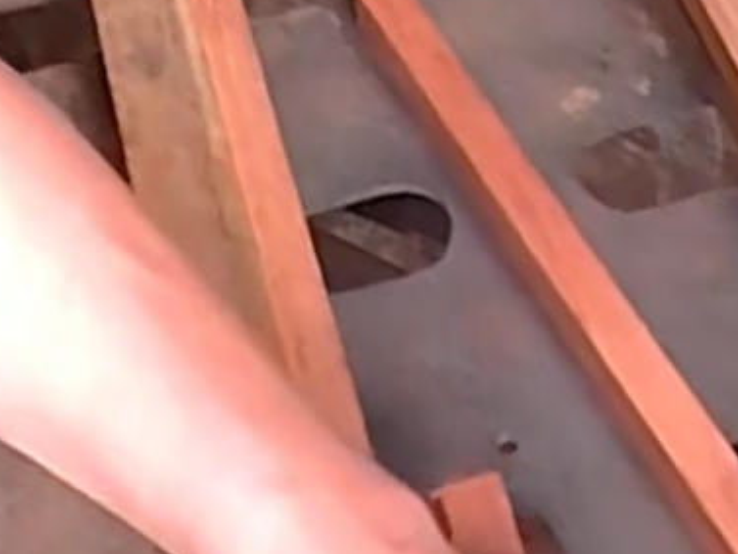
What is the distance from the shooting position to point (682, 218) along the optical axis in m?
0.570

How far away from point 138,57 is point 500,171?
15.5 cm

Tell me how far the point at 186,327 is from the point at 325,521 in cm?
6.4

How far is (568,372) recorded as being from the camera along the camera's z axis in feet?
1.721

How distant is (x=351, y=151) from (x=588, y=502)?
0.180 meters

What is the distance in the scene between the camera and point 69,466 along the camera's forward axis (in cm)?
40.2

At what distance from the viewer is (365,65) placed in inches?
24.40

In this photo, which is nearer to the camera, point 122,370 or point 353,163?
point 122,370

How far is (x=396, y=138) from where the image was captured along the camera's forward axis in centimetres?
59.7

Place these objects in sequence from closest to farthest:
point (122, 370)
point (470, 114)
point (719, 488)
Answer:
point (122, 370) < point (719, 488) < point (470, 114)

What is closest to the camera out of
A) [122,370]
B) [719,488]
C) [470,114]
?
[122,370]

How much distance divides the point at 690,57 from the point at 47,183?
309 mm

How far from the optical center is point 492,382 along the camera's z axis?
1.787ft

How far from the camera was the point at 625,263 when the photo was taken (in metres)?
0.571

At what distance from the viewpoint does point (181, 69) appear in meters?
0.580

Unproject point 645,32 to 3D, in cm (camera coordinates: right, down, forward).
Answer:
(12.1, -10.7, 61.5)

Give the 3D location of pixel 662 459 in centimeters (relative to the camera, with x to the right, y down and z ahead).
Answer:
(10.1, 6.3, 49.3)

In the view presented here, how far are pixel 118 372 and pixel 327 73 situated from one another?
266 mm

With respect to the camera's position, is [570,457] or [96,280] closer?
[96,280]

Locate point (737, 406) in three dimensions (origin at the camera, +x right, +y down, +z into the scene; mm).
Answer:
(137, 48, 528)

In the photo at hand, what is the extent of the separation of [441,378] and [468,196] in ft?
0.237

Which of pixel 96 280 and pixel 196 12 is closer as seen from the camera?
pixel 96 280

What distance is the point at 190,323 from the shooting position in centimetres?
39.3
